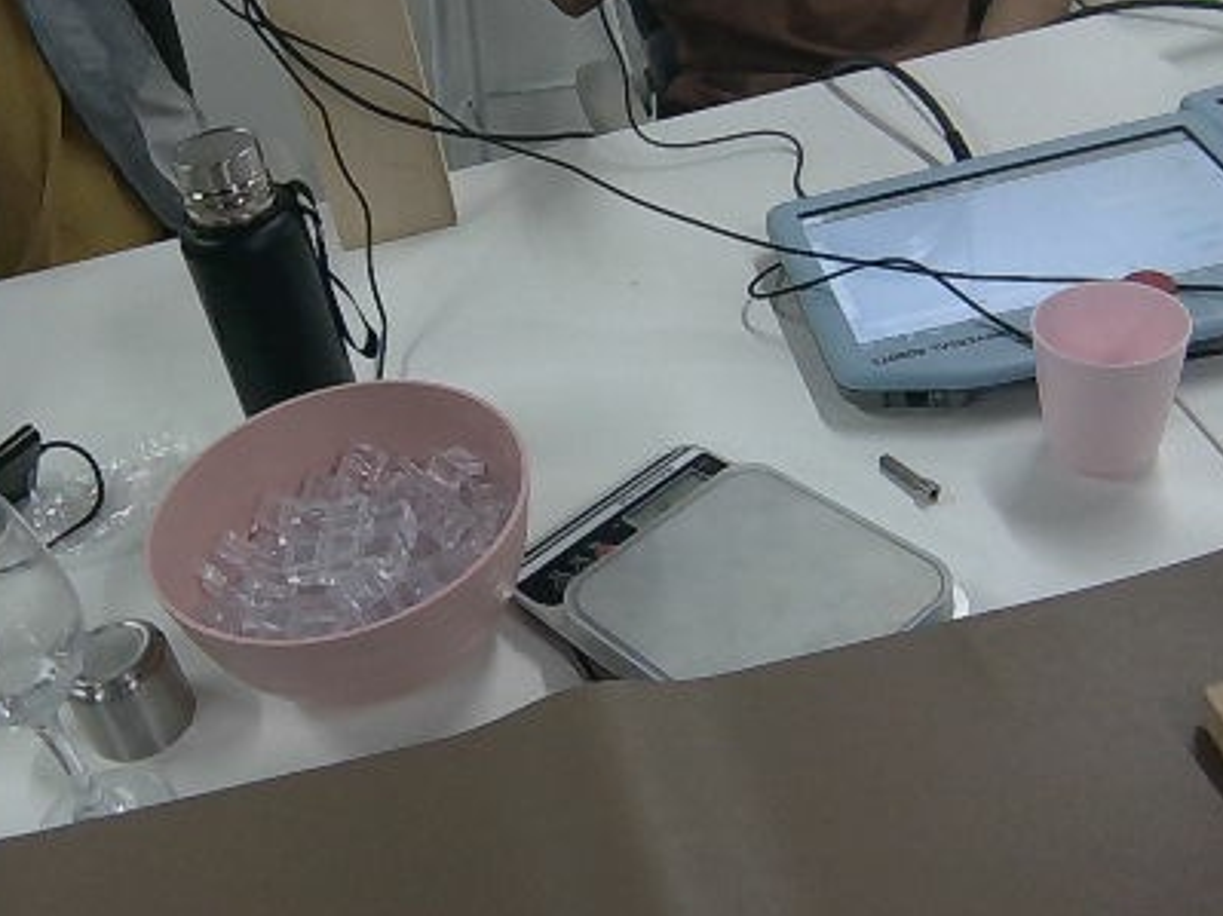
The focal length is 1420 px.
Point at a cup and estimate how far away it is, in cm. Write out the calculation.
Pixel: (1114, 338)
Edges: (1075, 471), (1123, 281)
Span in the image = sqrt((1123 - 1075)**2 + (471 - 281)**2) = 196 px
Physical span ~ 10.3 cm
Depth = focal length * physical span / span in the image = 1420 * 10.3 / 196 = 74.6 cm
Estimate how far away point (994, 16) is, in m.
1.411
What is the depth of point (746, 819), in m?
0.511
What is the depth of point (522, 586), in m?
0.744
